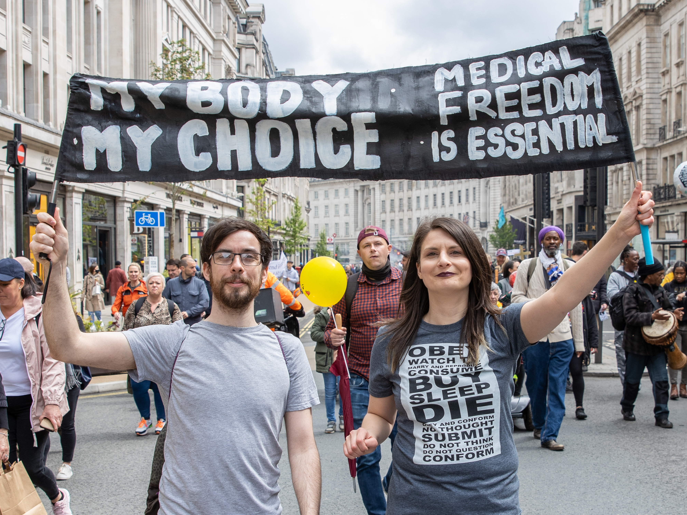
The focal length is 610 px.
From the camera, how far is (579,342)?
6730mm

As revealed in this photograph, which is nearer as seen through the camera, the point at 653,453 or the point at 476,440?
the point at 476,440

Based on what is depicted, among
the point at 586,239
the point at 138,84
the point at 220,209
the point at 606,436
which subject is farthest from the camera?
the point at 220,209

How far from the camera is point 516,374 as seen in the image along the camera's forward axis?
24.5 feet

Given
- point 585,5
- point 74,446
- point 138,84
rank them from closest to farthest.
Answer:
1. point 138,84
2. point 74,446
3. point 585,5

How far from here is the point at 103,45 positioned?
2430 cm

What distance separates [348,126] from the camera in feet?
11.0

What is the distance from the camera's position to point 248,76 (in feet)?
171

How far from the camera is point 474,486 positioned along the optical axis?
7.01 feet

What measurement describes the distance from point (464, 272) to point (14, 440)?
11.6 ft

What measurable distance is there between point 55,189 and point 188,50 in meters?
17.8

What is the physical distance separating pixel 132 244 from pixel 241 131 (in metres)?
24.4

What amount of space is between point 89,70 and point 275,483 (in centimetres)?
2384

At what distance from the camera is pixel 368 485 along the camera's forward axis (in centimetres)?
399

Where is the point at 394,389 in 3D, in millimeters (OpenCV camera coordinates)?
(199, 513, 2384)

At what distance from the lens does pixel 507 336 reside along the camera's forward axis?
2319 mm

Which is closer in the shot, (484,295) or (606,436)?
(484,295)

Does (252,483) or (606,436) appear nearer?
(252,483)

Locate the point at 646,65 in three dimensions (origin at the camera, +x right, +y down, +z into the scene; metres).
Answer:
(21.60, -13.67, 44.23)

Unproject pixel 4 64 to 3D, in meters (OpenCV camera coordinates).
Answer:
(-9.68, -5.51, 17.29)

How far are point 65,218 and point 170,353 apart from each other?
20567 millimetres

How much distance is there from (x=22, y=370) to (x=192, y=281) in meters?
4.43

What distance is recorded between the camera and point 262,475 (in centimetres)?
218
